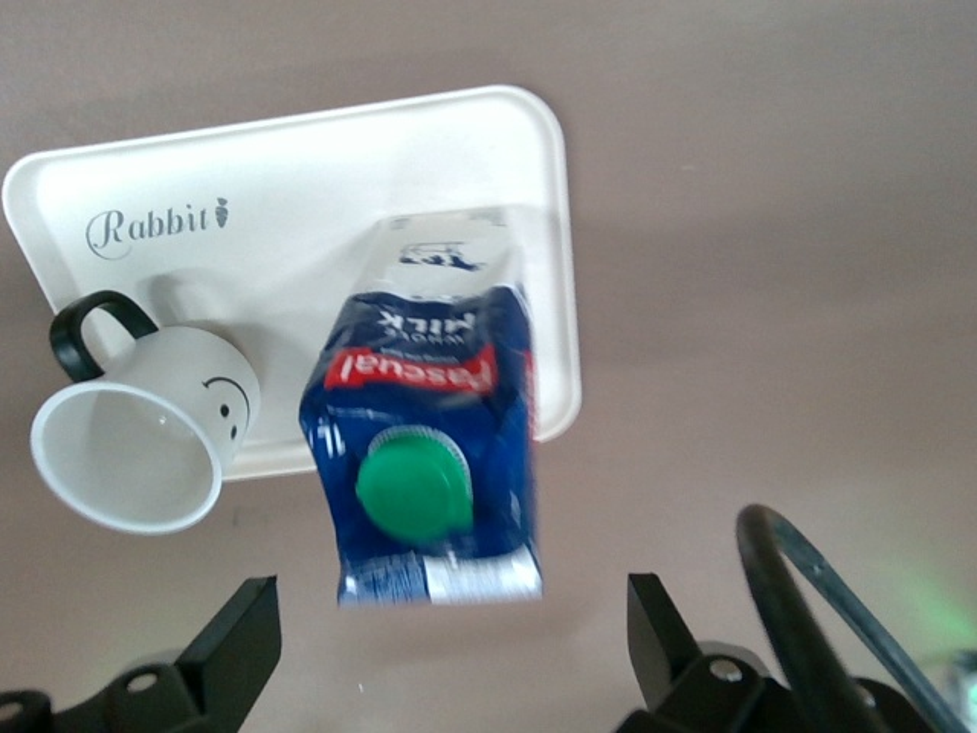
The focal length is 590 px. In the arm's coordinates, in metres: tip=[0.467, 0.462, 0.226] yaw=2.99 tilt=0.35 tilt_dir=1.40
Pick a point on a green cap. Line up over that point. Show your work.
Green cap: pixel (415, 480)
Going straight down, the gripper lands at: (456, 526)
Gap right in the picture ≈ -0.012 m
Gap up in the picture ≈ 0.016 m
Picture right, in the arm's axes = (cos(yaw), sin(yaw)) = (cos(2.99), sin(2.99)) = (-0.989, 0.151)
Picture up, in the arm's axes = (-sin(yaw), cos(yaw)) = (-0.151, -0.989)
Move = gap right · picture right + gap up · picture up = -0.012 · (-0.989, 0.151) + 0.016 · (-0.151, -0.989) = (0.009, -0.018) m
Target = tip + move = (0.467, 0.462) + (0.009, -0.018) = (0.476, 0.444) m
Distance to move = √(0.009² + (-0.018)²) = 0.02012 m
Already lined up (within 0.02 m)? 0.02012 ≥ 0.02, so no
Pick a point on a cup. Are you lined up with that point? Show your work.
Cup: pixel (133, 443)
Going straight down, the gripper lands at: (456, 526)
Gap right in the picture ≈ -0.206 m
Gap up in the picture ≈ -0.072 m (as if seen from straight overhead; perspective puts the point's pixel above the landing spot)
Picture right, in the arm's axes = (cos(yaw), sin(yaw)) = (cos(2.99), sin(2.99)) = (-0.989, 0.151)
Picture up, in the arm's axes = (-sin(yaw), cos(yaw)) = (-0.151, -0.989)
Move = gap right · picture right + gap up · picture up = -0.206 · (-0.989, 0.151) + (-0.072) · (-0.151, -0.989) = (0.215, 0.040) m
Target = tip + move = (0.467, 0.462) + (0.215, 0.040) = (0.682, 0.502) m
Distance to move = √(0.215² + 0.040²) = 0.219 m
Lined up (within 0.02 m)? 0.219 ≥ 0.02, so no
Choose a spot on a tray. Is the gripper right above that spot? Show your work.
Tray: pixel (232, 228)
Going straight down, the gripper lands at: (456, 526)
Gap right in the picture ≈ -0.137 m
Gap up in the picture ≈ 0.047 m
Picture right, in the arm's axes = (cos(yaw), sin(yaw)) = (cos(2.99), sin(2.99)) = (-0.989, 0.151)
Picture up, in the arm's axes = (-sin(yaw), cos(yaw)) = (-0.151, -0.989)
Move = gap right · picture right + gap up · picture up = -0.137 · (-0.989, 0.151) + 0.047 · (-0.151, -0.989) = (0.128, -0.067) m
Target = tip + move = (0.467, 0.462) + (0.128, -0.067) = (0.595, 0.395) m
Distance to move = √(0.128² + (-0.067)²) = 0.144 m
Lined up (within 0.02 m)? 0.144 ≥ 0.02, so no
